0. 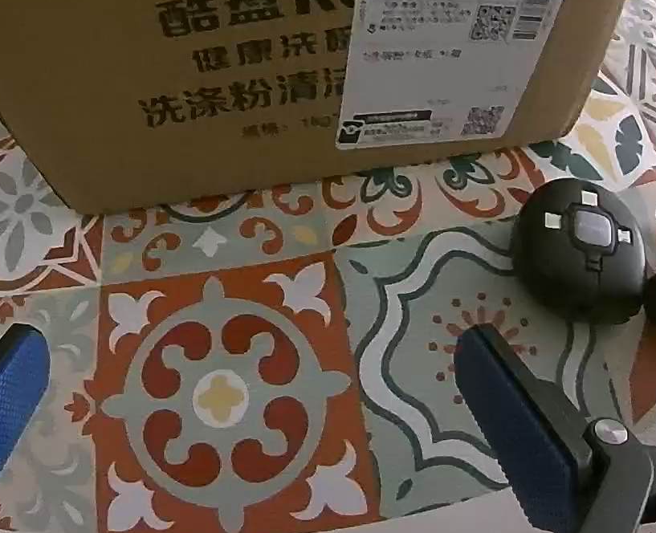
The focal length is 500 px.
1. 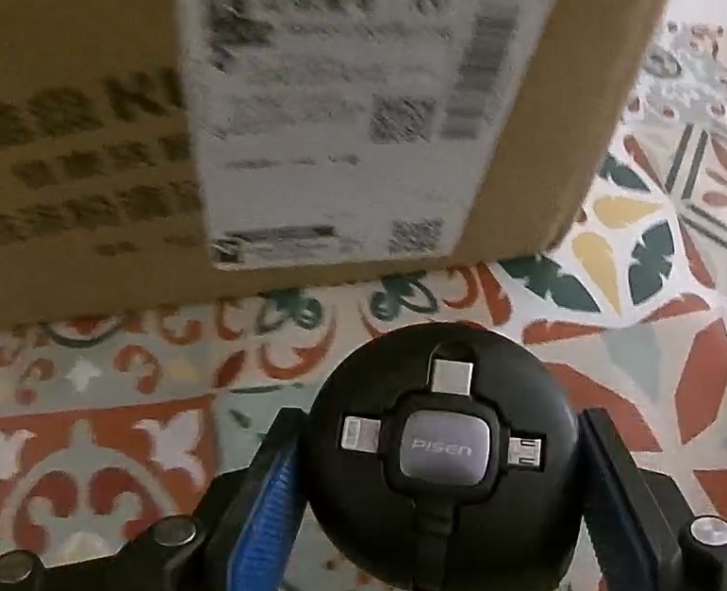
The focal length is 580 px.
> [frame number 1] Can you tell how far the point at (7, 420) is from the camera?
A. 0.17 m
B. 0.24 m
A
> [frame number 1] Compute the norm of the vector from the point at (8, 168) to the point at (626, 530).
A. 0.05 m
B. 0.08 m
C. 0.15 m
C
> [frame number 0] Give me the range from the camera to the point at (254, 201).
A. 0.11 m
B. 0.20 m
B
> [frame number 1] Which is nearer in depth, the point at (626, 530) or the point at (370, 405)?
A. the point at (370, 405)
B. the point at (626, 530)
B
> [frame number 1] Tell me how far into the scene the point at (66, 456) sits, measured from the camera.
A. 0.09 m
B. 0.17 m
B
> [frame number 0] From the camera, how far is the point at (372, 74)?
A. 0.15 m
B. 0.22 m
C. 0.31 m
A
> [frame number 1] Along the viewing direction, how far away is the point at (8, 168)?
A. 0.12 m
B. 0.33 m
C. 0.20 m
A
